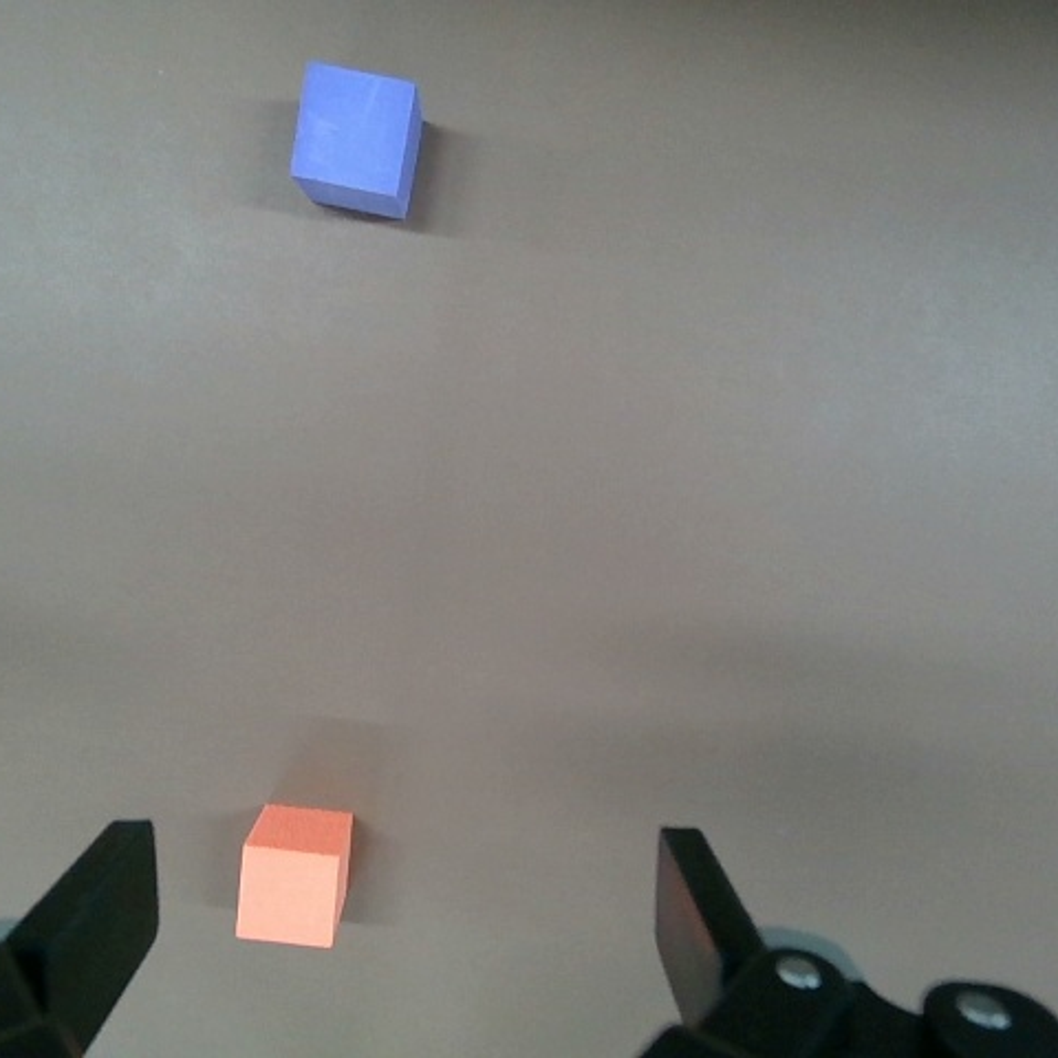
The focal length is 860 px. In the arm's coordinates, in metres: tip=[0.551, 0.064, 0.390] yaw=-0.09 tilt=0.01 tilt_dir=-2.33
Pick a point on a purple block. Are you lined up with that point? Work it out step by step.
Purple block: pixel (358, 137)
Where the gripper would land: (452, 549)
Gap right in the image ≈ -0.045 m
Gap up in the image ≈ 0.235 m
Image right, in the arm's axes = (cos(yaw), sin(yaw)) = (cos(-0.09), sin(-0.09)) = (0.996, -0.090)
Image up, in the arm's axes = (-sin(yaw), cos(yaw)) = (0.090, 0.996)
Move = gap right × image right + gap up × image up = -0.045 × (0.996, -0.090) + 0.235 × (0.090, 0.996) = (-0.024, 0.238) m
Goal = tip + move = (0.551, 0.064) + (-0.024, 0.238) = (0.527, 0.302) m
Length of the move = √((-0.024)² + 0.238²) = 0.239 m
Lined up (within 0.02 m)? 0.239 ≥ 0.02, so no
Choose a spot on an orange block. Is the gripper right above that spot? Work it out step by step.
Orange block: pixel (298, 873)
Where the gripper would land: (452, 549)
Gap right in the image ≈ -0.099 m
Gap up in the image ≈ -0.195 m
Image right, in the arm's axes = (cos(yaw), sin(yaw)) = (cos(-0.09), sin(-0.09)) = (0.996, -0.090)
Image up, in the arm's axes = (-sin(yaw), cos(yaw)) = (0.090, 0.996)
Move = gap right × image right + gap up × image up = -0.099 × (0.996, -0.090) + (-0.195) × (0.090, 0.996) = (-0.116, -0.185) m
Goal = tip + move = (0.551, 0.064) + (-0.116, -0.185) = (0.435, -0.121) m
Length of the move = √((-0.116)² + (-0.185)²) = 0.218 m
Lined up (within 0.02 m)? 0.218 ≥ 0.02, so no
